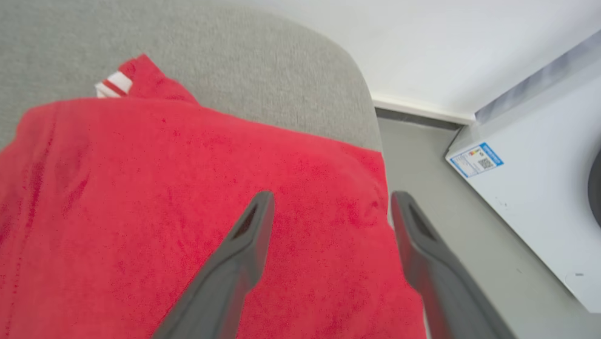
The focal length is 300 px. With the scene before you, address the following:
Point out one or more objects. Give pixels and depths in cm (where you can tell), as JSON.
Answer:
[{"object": "white washing machine", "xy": [548, 210], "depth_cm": 72.0}, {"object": "grey floor", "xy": [457, 241]}, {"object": "garment", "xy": [153, 210], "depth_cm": 14.8}, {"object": "small label", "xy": [475, 158], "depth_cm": 77.4}]

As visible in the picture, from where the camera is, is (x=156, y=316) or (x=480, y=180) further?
(x=480, y=180)

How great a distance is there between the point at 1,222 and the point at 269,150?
125 millimetres

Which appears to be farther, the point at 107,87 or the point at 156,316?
the point at 107,87

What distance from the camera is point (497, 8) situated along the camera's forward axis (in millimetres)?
464

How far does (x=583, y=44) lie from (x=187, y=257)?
31.26 inches

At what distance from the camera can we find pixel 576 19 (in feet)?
1.597

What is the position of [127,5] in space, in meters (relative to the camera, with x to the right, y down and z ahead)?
(-0.125, -0.119, 0.226)

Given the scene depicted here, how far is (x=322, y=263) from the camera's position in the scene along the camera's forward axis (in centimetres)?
17.0

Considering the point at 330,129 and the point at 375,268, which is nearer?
the point at 375,268

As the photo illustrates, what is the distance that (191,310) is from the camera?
65mm

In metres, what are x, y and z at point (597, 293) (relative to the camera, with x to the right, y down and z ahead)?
(0.900, 0.375, 0.777)

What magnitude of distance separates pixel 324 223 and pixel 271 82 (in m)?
0.129

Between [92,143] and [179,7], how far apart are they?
0.150m

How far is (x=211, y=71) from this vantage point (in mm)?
226

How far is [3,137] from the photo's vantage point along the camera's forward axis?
160 mm

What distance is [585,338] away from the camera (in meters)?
0.733

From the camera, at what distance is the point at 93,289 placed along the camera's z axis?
130mm
